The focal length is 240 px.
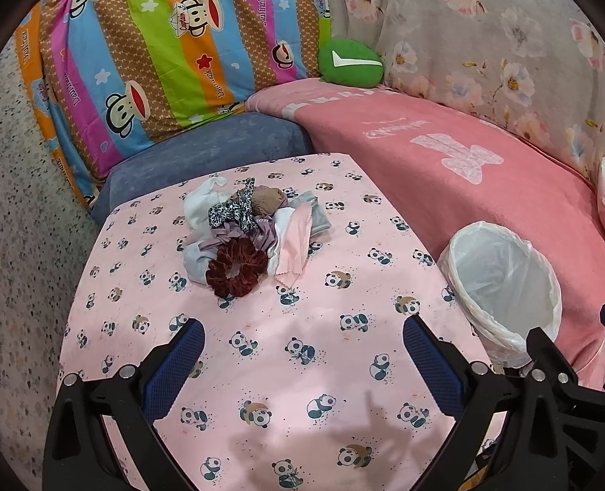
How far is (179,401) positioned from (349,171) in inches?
20.58

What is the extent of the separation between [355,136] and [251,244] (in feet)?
1.449

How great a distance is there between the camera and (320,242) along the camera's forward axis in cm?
37.1

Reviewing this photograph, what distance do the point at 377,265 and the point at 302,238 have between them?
0.372 feet

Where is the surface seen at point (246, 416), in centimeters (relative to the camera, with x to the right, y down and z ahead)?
(-6.0, 18.1, 20.6)

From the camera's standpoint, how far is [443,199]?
44.4 centimetres

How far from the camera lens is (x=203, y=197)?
1.163 ft

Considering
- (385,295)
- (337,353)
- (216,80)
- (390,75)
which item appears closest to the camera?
(337,353)

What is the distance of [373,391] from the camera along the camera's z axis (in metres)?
0.218

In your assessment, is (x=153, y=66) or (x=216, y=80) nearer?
(x=153, y=66)

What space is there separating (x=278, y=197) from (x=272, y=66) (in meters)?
0.936

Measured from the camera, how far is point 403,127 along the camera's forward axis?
59.8cm

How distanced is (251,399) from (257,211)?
256 mm

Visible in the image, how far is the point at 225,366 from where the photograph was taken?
24.8 cm

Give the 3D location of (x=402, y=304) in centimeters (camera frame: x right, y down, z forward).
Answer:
(12.8, 7.5, 28.7)

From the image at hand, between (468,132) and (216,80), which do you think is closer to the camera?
(468,132)

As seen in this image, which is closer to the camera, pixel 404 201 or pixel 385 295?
pixel 385 295

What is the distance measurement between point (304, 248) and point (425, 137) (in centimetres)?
49.4

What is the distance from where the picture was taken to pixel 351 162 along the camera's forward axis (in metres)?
0.547

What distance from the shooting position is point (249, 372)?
0.796ft

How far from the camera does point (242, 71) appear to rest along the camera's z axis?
2.697 feet

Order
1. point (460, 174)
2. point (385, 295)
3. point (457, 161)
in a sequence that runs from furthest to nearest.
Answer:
1. point (457, 161)
2. point (460, 174)
3. point (385, 295)

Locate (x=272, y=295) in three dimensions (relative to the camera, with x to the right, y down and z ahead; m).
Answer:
(-0.039, 0.065, 0.313)
